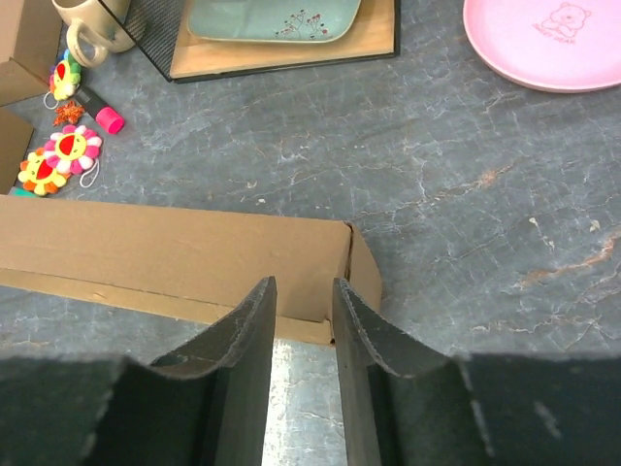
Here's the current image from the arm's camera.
Q1. left or right of the jaws: the pink plate near (557,46)
A1. right

